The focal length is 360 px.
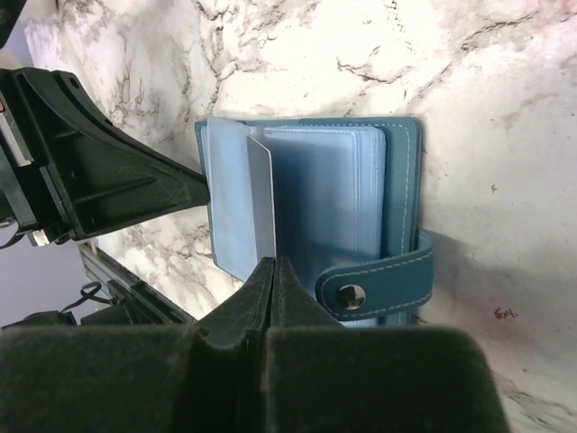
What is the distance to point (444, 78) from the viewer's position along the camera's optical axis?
0.115m

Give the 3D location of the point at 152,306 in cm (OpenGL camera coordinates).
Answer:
(-16.3, -10.4, -41.7)

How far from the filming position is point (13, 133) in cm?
18.8

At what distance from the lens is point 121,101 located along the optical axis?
1.074 feet

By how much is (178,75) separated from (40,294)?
63.8cm

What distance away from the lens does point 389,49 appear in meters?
0.126

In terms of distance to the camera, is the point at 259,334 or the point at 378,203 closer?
the point at 259,334

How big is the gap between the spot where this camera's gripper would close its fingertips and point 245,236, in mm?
60

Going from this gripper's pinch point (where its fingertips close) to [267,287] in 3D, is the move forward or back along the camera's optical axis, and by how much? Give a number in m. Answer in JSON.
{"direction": "back", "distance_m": 0.042}

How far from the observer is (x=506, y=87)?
0.103 meters

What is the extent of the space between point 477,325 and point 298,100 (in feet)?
0.394

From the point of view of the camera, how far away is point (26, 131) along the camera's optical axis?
0.630 ft

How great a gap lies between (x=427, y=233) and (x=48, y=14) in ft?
1.563

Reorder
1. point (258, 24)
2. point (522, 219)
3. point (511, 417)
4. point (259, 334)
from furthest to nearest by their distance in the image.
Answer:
point (258, 24), point (511, 417), point (522, 219), point (259, 334)

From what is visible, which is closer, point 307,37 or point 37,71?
point 307,37

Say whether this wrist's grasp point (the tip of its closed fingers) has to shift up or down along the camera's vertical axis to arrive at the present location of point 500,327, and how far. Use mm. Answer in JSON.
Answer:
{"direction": "down", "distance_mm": 19}

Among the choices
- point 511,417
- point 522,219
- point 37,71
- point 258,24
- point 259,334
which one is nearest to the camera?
point 259,334

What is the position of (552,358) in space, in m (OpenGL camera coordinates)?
(0.085, -0.046, -0.114)

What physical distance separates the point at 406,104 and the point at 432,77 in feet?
0.041

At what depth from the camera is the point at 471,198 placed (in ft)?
0.392

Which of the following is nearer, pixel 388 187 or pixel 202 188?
pixel 388 187

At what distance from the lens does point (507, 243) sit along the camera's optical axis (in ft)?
0.376

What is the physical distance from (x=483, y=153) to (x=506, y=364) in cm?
7.6

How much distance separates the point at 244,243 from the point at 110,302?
0.432 m

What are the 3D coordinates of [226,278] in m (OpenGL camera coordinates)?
(-0.048, -0.045, -0.267)

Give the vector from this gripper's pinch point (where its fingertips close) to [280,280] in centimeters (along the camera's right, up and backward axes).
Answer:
(0.3, 0.0, 3.8)

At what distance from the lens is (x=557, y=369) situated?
0.373ft
